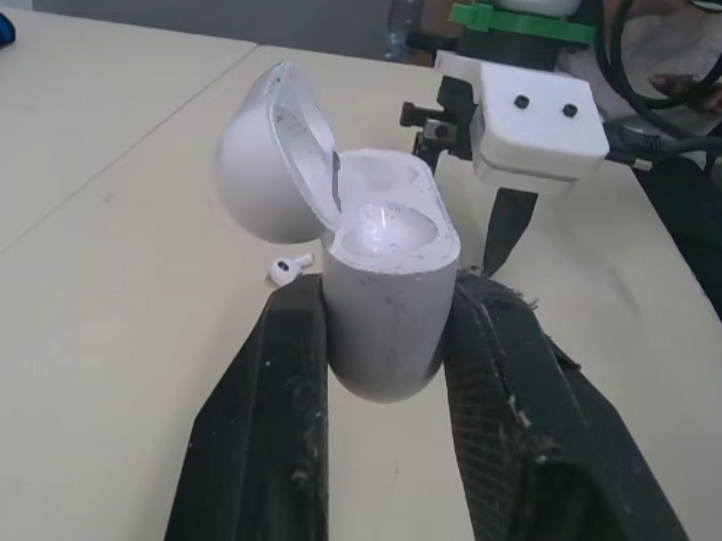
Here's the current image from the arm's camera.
lens-to-spot at pixel (589, 39) distance - 264 millimetres.
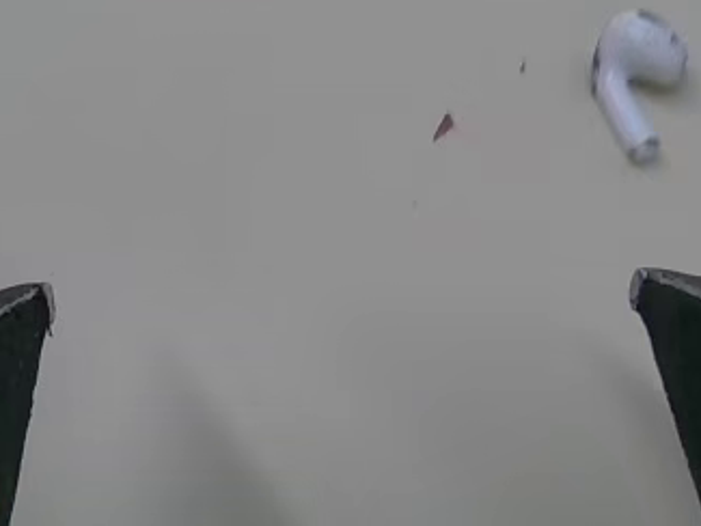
lens-to-spot at pixel (309, 514) distance - 137 millimetres.
